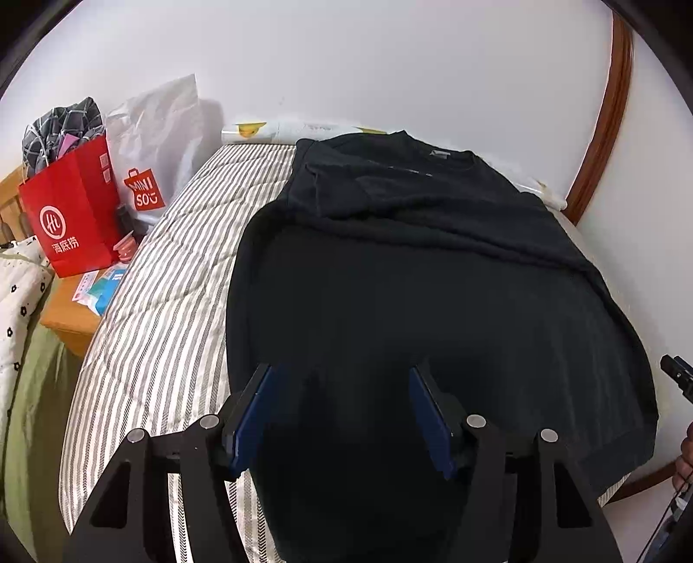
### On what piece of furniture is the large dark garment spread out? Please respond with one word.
Bed

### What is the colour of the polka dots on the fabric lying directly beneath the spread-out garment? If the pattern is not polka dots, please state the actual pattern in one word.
Stripes

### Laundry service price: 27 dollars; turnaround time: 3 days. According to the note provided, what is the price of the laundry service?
27 dollars

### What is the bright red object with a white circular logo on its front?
A shopping bag

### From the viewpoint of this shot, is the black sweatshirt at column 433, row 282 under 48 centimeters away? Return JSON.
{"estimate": true}

